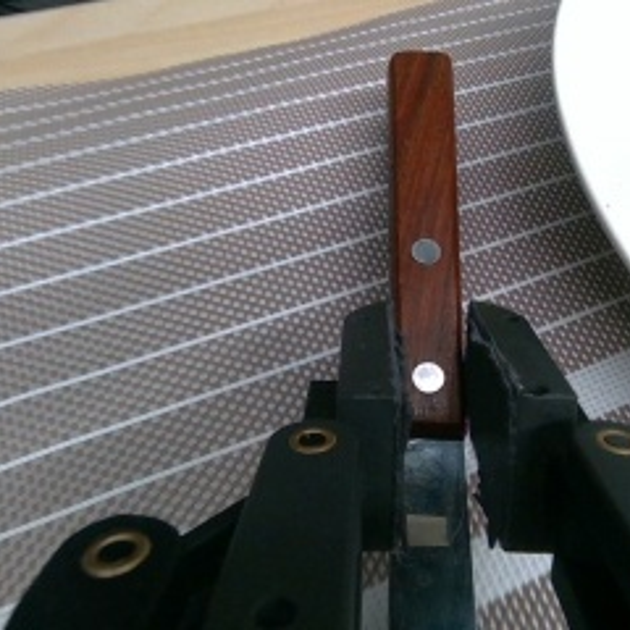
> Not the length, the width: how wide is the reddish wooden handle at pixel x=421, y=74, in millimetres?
The breadth of the reddish wooden handle at pixel x=421, y=74 is about 12 mm.
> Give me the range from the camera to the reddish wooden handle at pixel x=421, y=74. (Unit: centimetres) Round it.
In camera coordinates, the reddish wooden handle at pixel x=421, y=74 has a depth of 12 cm.
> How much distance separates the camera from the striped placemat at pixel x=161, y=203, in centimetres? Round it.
From the viewpoint of this photo, the striped placemat at pixel x=161, y=203 is 14 cm away.
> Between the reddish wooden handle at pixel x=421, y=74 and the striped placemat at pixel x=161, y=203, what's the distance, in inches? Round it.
In the real scene, the reddish wooden handle at pixel x=421, y=74 and the striped placemat at pixel x=161, y=203 are separated by 3 in, point to point.
